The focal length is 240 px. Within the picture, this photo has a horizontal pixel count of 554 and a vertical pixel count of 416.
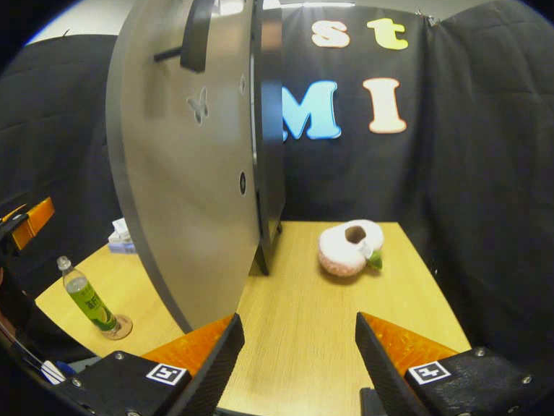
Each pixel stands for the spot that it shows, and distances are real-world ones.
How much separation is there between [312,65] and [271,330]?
43.34 inches

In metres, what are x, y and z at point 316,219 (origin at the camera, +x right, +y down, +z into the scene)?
(0.168, 0.056, 0.969)

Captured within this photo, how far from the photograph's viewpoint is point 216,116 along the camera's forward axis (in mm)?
251

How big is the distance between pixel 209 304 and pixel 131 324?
1.135 ft

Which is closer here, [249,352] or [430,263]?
[249,352]

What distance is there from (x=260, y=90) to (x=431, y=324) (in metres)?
0.65

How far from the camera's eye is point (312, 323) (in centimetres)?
40.7

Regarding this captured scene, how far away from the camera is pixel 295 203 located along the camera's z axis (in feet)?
3.18

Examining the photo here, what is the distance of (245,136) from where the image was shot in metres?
0.38

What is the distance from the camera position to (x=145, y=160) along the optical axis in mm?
136

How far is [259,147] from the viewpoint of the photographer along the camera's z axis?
445 millimetres

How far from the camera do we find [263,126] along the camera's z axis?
1.477 feet

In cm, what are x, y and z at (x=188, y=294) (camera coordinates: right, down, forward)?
(-8.4, 8.9, 18.9)

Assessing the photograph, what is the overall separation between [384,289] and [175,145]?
0.54 metres

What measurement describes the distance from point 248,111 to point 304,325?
0.48 m

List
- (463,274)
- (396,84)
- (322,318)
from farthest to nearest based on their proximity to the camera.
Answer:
(396,84) > (463,274) > (322,318)

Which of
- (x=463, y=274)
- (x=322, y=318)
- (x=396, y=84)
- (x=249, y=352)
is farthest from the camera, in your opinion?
(x=396, y=84)

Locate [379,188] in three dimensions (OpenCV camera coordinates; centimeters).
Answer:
(42.2, -9.4, 88.5)

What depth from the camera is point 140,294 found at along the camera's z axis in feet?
1.58

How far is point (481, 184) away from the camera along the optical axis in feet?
1.80

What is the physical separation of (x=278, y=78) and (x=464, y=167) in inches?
29.00

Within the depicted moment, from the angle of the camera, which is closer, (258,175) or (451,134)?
(258,175)
